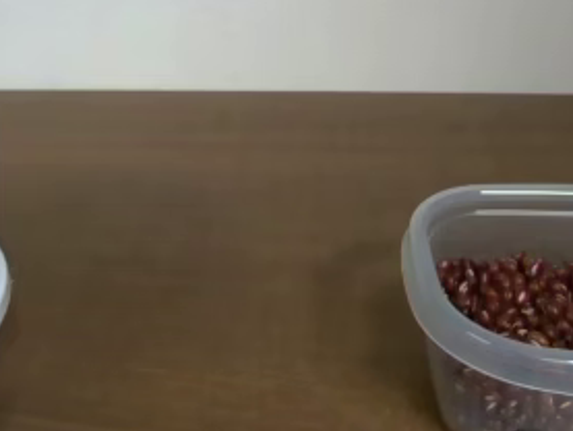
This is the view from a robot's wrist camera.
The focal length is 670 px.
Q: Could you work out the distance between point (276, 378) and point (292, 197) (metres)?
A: about 0.16 m
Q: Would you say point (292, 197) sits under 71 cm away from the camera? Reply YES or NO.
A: YES
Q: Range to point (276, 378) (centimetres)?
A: about 32 cm
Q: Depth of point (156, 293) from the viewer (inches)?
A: about 15 in
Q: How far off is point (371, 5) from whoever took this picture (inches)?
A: about 22 in
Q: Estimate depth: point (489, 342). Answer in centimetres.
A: about 24 cm
